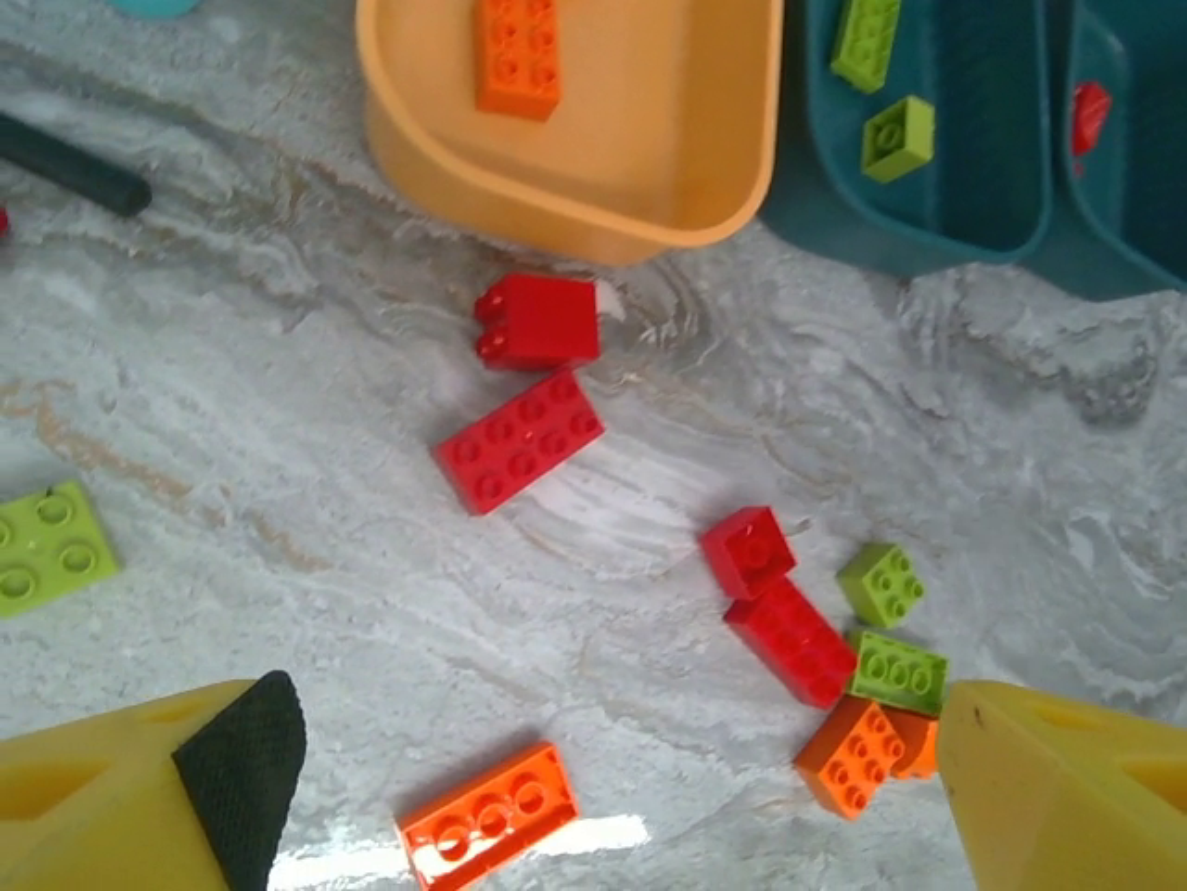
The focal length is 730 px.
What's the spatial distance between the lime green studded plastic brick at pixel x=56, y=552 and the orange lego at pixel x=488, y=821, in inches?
around 6.9 inches
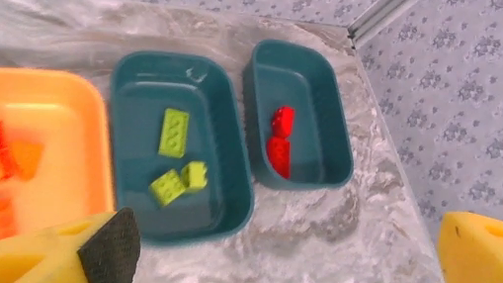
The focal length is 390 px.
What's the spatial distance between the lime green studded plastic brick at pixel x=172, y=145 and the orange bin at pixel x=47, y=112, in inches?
around 6.1 inches
